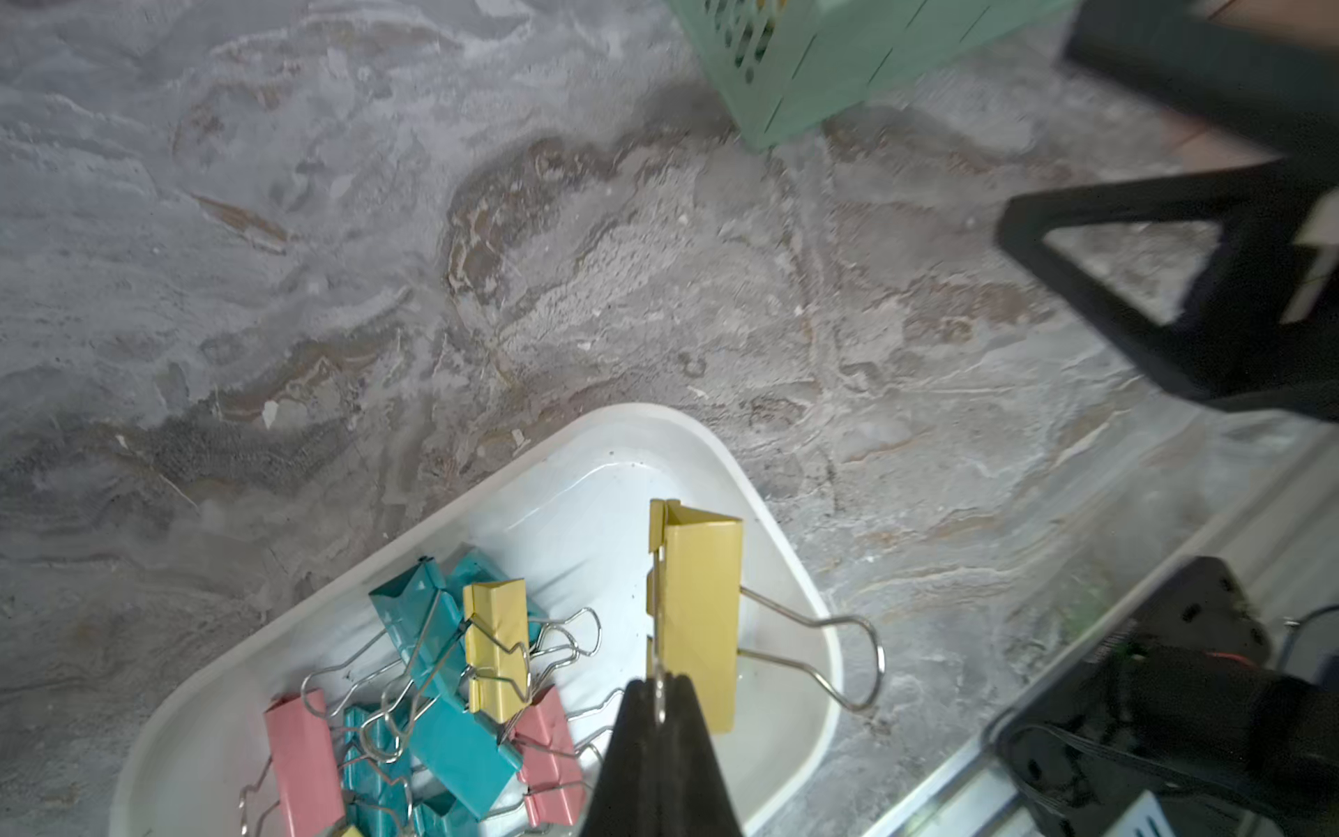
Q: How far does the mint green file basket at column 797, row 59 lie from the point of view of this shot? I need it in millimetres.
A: Approximately 232 millimetres.
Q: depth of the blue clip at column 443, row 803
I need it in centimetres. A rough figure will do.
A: 21 centimetres from the camera.
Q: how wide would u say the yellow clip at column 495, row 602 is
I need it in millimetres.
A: Best guess: 25 millimetres.
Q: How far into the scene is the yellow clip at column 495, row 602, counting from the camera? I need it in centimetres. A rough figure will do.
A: I'd say 20 centimetres.
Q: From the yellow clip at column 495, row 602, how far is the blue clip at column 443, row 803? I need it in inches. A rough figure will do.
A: I get 3 inches.
